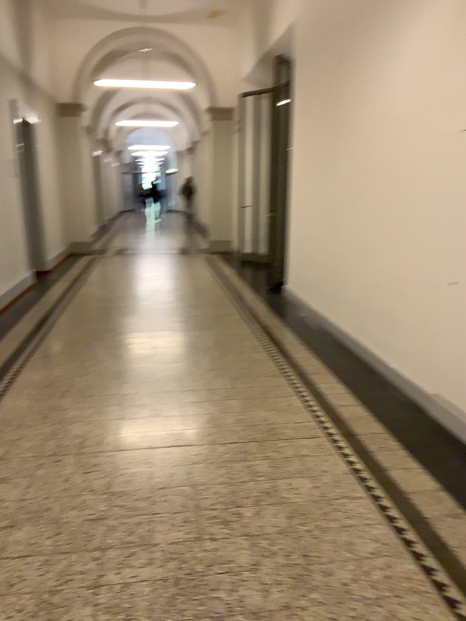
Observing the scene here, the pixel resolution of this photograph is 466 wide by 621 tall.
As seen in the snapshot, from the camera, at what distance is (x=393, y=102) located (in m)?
3.79

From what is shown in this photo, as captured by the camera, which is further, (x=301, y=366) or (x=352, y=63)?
(x=352, y=63)

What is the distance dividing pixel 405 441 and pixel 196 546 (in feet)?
4.72

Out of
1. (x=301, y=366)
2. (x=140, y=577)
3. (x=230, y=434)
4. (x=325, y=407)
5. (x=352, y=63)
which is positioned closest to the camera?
(x=140, y=577)

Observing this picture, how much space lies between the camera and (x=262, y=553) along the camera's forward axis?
2066 mm

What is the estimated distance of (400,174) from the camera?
3.71m

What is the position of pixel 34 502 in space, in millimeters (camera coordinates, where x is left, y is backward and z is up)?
(923, -2391, -894)

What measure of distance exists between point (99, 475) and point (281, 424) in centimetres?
114

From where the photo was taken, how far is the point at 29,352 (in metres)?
4.52

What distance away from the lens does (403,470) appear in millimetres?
2660

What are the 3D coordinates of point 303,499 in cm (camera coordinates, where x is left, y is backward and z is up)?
(-32, -241, -89)

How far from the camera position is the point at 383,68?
393 centimetres

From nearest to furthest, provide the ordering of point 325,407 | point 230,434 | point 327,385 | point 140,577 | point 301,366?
1. point 140,577
2. point 230,434
3. point 325,407
4. point 327,385
5. point 301,366

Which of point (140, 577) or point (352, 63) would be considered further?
point (352, 63)

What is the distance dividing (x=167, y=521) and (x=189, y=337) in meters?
2.74

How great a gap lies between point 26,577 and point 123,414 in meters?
1.40

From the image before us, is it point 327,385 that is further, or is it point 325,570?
point 327,385

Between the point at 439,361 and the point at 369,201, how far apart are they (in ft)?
5.21

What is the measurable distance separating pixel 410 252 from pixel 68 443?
2553 mm

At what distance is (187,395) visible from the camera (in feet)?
11.8

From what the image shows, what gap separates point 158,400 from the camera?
11.5ft

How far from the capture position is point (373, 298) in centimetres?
424

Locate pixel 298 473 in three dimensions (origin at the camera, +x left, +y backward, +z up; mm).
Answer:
(-328, -2635, -837)
